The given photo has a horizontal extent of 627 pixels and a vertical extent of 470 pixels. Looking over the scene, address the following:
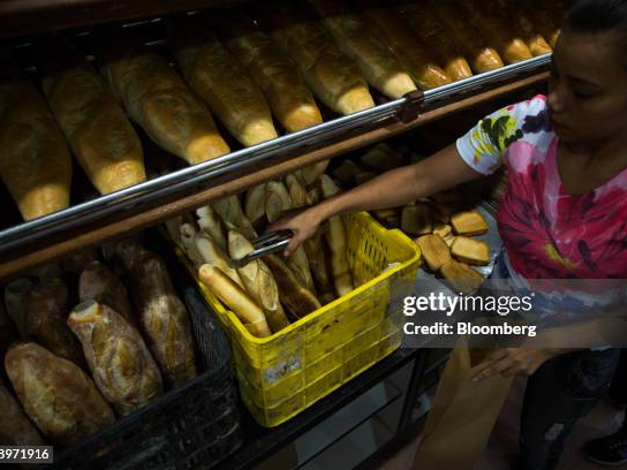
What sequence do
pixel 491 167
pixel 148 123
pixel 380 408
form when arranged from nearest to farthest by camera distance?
1. pixel 148 123
2. pixel 491 167
3. pixel 380 408

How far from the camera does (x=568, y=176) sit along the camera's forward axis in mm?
1027

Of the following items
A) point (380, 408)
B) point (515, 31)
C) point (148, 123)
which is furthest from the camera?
point (380, 408)

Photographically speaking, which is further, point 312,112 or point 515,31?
point 515,31

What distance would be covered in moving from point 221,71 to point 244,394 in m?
0.82

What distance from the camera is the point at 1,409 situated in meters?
0.98

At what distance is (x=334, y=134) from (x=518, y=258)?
617mm

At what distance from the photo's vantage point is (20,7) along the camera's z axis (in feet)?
2.13

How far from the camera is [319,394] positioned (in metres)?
1.33

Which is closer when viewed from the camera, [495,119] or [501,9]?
[495,119]

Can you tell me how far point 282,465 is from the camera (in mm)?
1680

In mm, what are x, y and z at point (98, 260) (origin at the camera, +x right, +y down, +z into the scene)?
(-541, 65, 1233)

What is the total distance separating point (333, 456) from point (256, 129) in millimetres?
1364

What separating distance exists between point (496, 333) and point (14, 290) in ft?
4.29

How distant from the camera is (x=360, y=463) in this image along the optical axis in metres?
1.80

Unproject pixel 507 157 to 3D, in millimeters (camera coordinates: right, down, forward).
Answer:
(460, -184, 1133)

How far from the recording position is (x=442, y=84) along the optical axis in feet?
4.12

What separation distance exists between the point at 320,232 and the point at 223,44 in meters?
0.58

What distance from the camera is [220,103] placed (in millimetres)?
1061

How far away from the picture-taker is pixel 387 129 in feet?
3.62

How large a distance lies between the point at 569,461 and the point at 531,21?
1.63 meters

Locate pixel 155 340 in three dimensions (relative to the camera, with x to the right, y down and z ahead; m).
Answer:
(-0.38, 0.25, 1.16)

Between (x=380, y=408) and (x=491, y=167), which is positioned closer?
(x=491, y=167)
